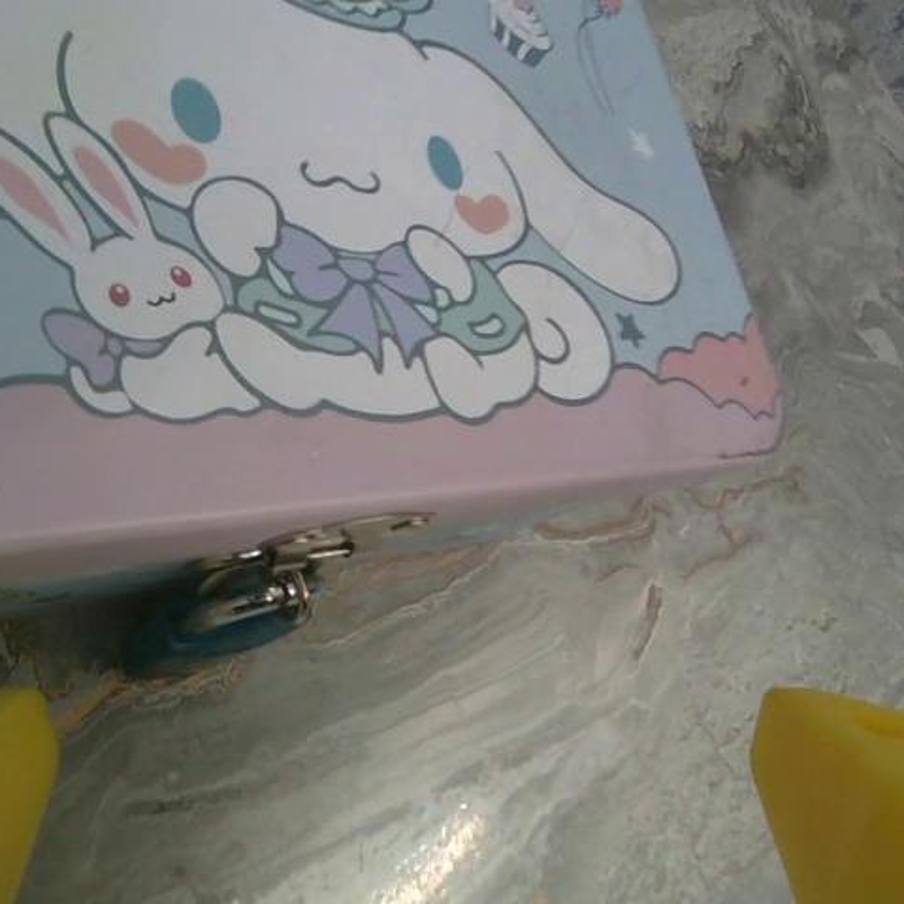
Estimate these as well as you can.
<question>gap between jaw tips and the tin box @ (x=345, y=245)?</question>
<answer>about 59 millimeters</answer>
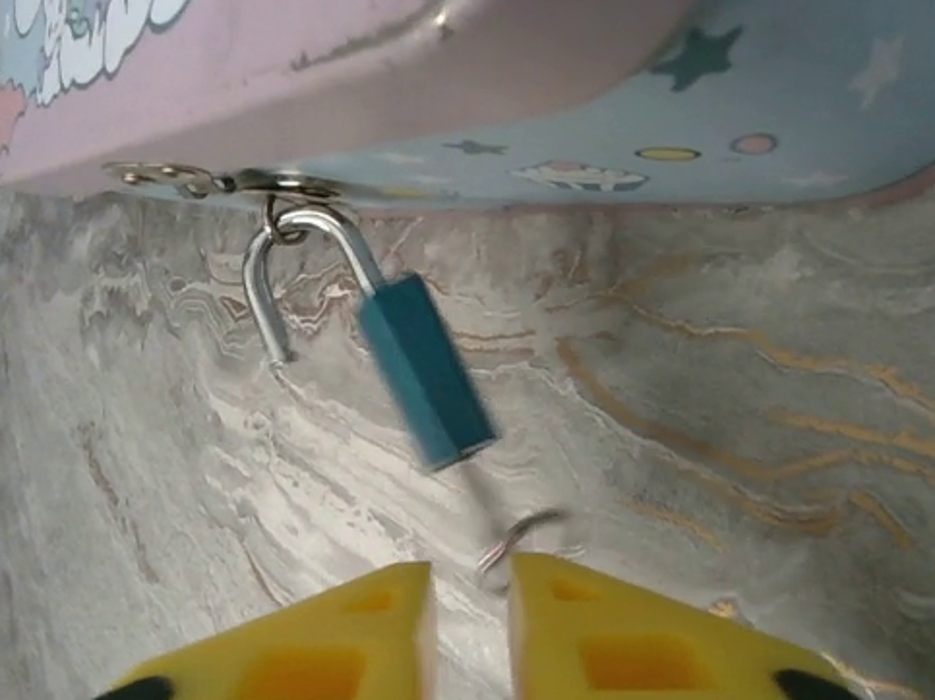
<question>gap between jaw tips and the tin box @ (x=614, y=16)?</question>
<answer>about 71 millimeters</answer>
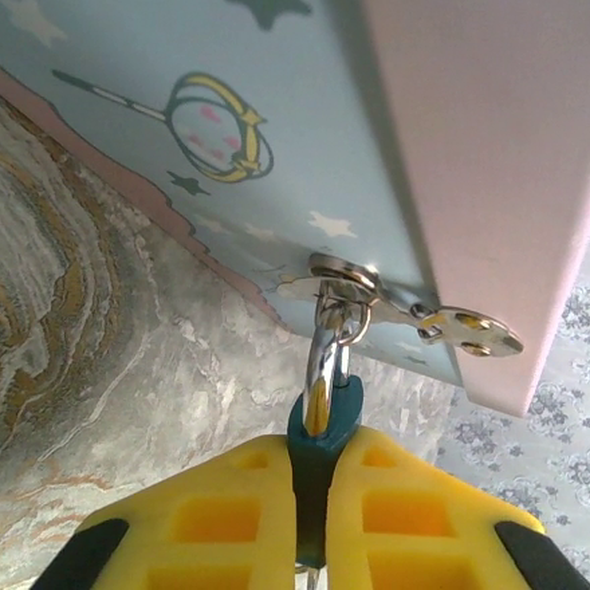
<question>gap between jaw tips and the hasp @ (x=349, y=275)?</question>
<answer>about 34 millimeters</answer>
